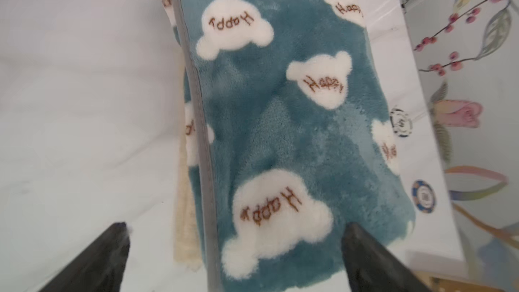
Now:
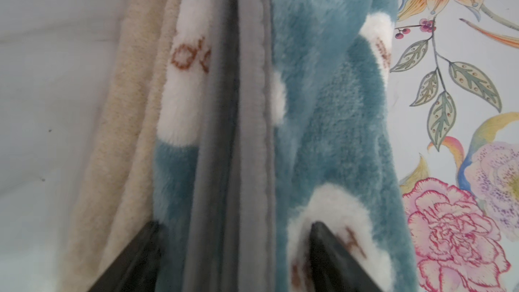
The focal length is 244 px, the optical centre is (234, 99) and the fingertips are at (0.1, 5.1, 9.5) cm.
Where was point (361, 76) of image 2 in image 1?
[287, 104]
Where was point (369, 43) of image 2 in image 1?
[296, 82]
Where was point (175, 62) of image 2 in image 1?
[186, 133]
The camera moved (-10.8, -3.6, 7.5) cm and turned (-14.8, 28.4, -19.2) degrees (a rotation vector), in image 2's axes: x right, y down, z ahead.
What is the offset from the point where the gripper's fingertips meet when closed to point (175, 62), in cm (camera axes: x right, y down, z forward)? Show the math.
In image 1: (186, 133)
Lens distortion: small
With the camera's turn undone = (186, 133) rotated by (14.8, -28.4, 19.2) degrees = (34, 22)
Shift in x = 34 − 175 = -141 px
Pixels from centre = 34 − 234 = -200 px
Depth = (focal length × move right − pixels from centre × move ahead) ÷ shift = (244 × (-10.8) − (-200) × 7.5) ÷ (-141) = (-2635.2 − (-1500)) ÷ (-141) = -1135.2 ÷ (-141) = 8.1 cm
Right of the camera = (x − centre x) × depth ÷ focal length = (175 − 234) × 8.1 ÷ 244 = -2.0 cm
Down from the camera = (y − centre y) × depth ÷ focal length = (62 − 99) × 8.1 ÷ 244 = -1.2 cm
From the fingertips = (right, down, depth) − fingertips = (-2.0, -1.2, 8.1) − (0.1, 5.1, 9.5) = (-2.1, -6.3, -1.4) cm
Between the fingers? no
